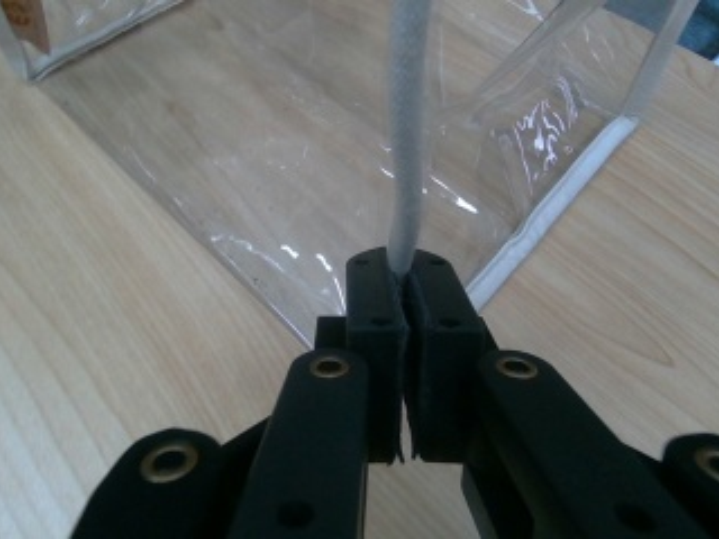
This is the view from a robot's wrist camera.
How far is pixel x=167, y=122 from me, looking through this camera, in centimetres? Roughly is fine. Roughly 23 centimetres.
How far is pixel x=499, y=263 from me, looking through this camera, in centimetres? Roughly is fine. Roughly 20 centimetres.
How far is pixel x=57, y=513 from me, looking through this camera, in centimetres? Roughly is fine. Roughly 15 centimetres.
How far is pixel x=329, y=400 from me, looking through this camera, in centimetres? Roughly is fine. Roughly 7 centimetres.
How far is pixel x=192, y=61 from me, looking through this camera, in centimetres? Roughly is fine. Roughly 26 centimetres.
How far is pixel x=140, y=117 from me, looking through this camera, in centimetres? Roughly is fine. Roughly 23 centimetres.
